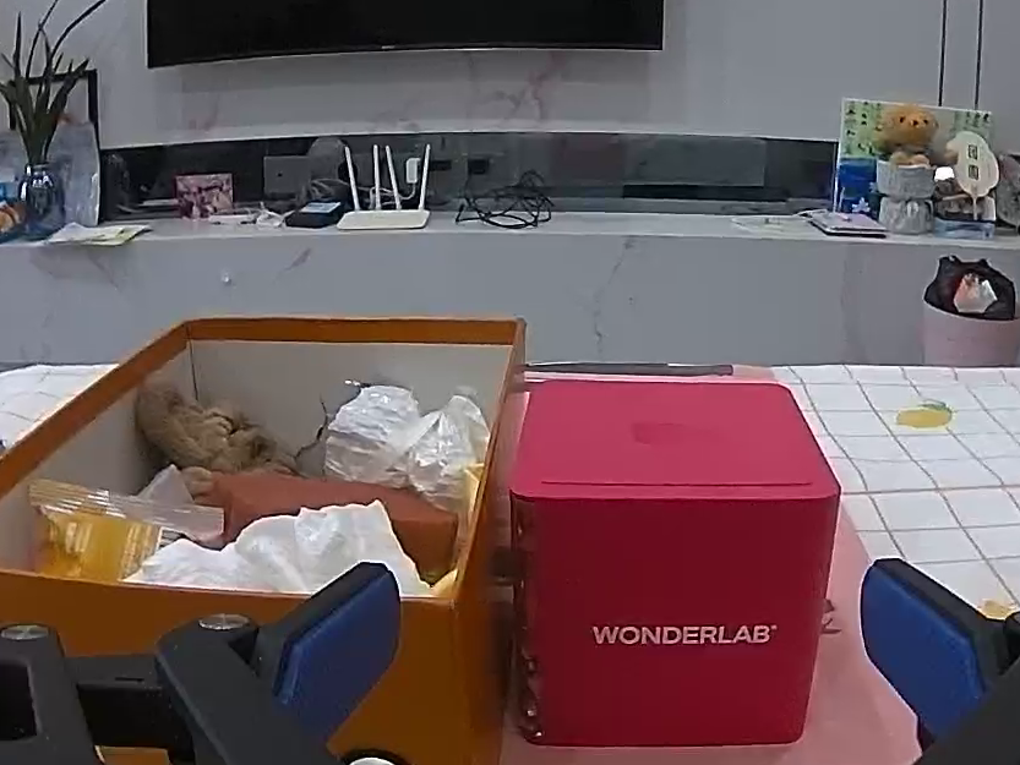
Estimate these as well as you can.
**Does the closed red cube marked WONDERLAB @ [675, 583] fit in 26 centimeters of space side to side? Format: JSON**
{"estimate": true}

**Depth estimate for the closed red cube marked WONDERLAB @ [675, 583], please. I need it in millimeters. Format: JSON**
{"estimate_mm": 310}

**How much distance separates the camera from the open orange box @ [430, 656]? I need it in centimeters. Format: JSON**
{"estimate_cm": 23}

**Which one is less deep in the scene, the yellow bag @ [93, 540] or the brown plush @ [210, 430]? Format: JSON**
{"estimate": "yellow bag"}

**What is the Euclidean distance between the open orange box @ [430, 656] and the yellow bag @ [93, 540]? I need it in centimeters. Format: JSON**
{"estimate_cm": 17}

